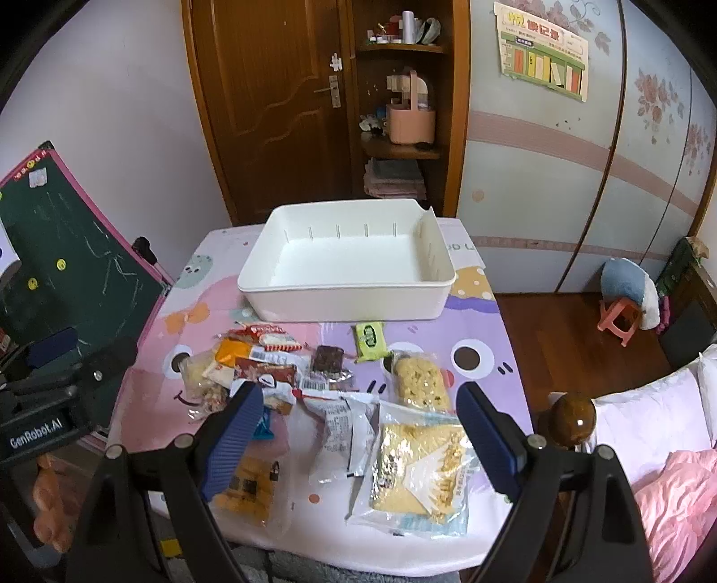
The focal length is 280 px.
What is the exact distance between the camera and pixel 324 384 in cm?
34.9

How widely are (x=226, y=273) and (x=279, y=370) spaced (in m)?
0.315

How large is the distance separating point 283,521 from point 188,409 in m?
0.224

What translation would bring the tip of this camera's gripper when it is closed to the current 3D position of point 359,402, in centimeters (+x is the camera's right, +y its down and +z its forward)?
(-0.1, 7.1, 17.0)

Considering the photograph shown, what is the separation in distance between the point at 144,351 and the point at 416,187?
4.016 feet

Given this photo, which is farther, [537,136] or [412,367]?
[537,136]

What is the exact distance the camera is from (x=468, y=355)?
373 mm

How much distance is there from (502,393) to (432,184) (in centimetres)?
98.5

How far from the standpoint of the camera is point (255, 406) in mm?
105

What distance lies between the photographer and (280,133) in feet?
4.205

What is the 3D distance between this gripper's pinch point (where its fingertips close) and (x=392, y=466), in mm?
181

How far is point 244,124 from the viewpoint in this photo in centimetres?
121.7

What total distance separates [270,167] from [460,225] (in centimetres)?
132.2

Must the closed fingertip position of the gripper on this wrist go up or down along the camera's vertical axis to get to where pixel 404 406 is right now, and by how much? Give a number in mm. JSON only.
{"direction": "down", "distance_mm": 78}

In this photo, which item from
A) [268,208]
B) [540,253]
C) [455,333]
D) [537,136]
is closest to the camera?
[455,333]

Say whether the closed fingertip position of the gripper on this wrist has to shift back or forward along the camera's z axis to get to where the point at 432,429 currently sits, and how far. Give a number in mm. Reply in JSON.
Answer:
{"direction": "forward", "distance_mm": 140}

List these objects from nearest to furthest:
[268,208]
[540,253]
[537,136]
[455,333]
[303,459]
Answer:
1. [303,459]
2. [455,333]
3. [537,136]
4. [540,253]
5. [268,208]

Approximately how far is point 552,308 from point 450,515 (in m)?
1.474

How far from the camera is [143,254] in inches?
24.73

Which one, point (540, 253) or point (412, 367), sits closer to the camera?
point (412, 367)

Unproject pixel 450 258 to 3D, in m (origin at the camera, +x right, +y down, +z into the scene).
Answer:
(0.132, -0.073, 0.380)

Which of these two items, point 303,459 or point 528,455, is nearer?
point 528,455

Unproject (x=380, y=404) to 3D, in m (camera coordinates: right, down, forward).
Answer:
(0.024, 0.109, 0.300)

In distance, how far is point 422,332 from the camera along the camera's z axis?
0.407 metres

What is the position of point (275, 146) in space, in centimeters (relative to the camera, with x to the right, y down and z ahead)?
(-48.7, -94.5, 134.1)

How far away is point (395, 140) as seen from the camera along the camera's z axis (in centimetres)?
92.6

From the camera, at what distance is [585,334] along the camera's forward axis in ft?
3.745
